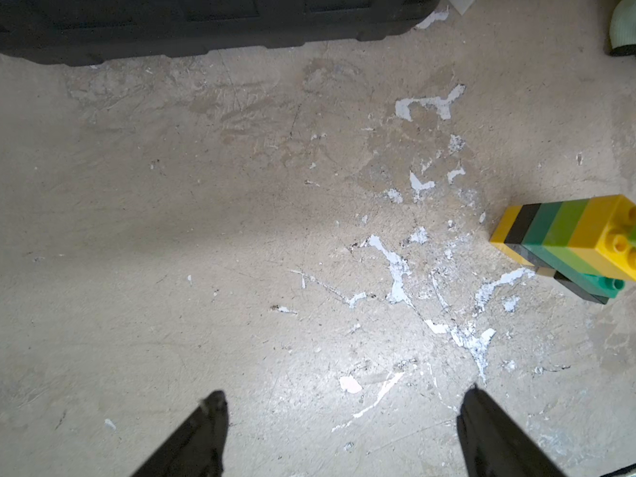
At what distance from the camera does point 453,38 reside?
0.242 meters

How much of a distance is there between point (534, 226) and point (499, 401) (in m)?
0.139

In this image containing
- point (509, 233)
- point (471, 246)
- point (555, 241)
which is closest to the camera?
point (555, 241)

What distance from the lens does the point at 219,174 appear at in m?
0.237

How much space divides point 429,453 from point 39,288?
29.7 cm

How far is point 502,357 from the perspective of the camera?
24.8 centimetres

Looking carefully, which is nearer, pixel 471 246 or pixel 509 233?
pixel 509 233

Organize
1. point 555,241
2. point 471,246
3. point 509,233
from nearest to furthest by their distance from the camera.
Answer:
point 555,241, point 509,233, point 471,246

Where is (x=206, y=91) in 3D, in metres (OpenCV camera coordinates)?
(-0.078, -0.098, 0.235)

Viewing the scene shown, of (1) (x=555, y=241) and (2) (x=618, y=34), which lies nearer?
(1) (x=555, y=241)

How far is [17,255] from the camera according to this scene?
233mm

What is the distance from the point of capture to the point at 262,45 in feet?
0.728

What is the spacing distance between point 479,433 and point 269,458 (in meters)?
0.202

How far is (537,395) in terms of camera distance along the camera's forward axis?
25.0cm

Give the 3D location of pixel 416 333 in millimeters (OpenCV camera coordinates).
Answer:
(78, 69, 245)

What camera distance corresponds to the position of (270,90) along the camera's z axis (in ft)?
0.777

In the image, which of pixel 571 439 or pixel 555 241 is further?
pixel 571 439

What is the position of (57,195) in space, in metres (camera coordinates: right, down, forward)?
(-0.171, -0.027, 0.233)

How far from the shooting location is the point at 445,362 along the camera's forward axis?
246 mm

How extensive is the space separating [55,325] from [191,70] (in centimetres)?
18.5

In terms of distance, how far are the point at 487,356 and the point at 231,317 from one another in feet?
0.655

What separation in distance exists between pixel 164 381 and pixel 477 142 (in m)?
0.284

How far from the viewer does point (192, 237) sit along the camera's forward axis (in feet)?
0.777
